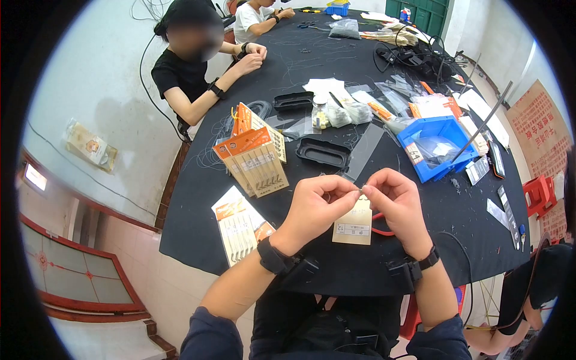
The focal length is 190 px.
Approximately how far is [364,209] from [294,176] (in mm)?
154

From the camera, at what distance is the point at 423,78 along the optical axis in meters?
0.484

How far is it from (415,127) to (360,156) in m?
0.147

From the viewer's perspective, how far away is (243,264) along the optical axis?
26.3cm

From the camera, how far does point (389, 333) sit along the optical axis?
0.335 metres

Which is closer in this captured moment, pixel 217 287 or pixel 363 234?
pixel 217 287

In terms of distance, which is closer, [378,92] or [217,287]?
[217,287]

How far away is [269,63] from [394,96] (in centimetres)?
46.2

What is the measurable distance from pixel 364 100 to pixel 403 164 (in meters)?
0.210

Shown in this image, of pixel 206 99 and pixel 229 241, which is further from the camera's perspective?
pixel 206 99

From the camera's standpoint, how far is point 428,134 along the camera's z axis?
0.356 m

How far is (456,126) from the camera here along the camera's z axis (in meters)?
0.311

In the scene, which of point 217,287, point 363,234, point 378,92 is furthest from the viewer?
point 378,92

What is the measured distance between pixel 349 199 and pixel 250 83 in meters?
0.533

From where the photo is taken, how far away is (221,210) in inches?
14.27

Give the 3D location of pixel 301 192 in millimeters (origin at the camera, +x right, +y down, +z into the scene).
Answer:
(3, 1, 250)

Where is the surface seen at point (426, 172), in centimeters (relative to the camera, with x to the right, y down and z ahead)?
(26.0, -3.9, 30.9)

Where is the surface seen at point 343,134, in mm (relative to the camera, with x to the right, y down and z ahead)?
(105, -135, 411)

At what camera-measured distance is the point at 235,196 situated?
1.228 ft

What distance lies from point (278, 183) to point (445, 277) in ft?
1.175

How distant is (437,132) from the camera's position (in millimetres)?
355

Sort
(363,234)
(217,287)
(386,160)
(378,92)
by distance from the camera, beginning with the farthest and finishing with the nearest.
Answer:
1. (378,92)
2. (386,160)
3. (363,234)
4. (217,287)

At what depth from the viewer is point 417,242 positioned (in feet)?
0.722
